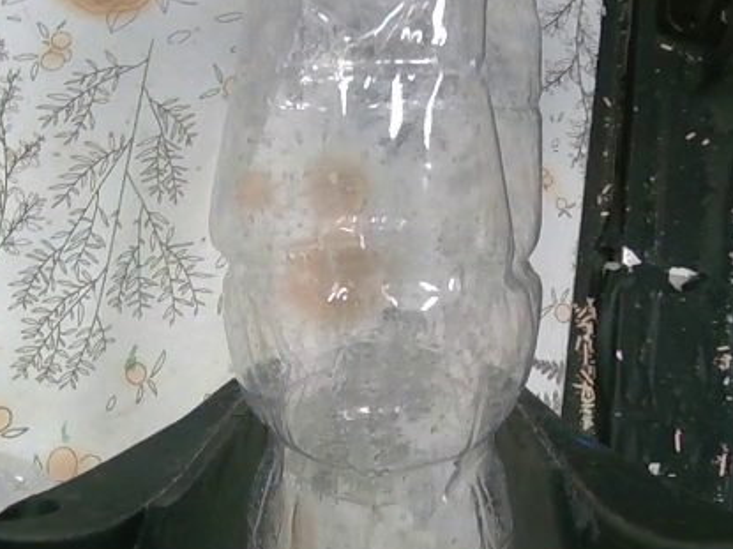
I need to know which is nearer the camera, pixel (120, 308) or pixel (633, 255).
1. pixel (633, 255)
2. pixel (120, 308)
2
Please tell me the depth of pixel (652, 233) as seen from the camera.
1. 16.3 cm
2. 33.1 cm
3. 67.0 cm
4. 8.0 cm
2
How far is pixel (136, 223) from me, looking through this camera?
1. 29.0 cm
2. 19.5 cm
1
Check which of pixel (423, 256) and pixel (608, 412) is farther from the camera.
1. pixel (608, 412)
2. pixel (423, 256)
1
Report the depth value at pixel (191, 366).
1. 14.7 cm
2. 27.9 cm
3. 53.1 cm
2
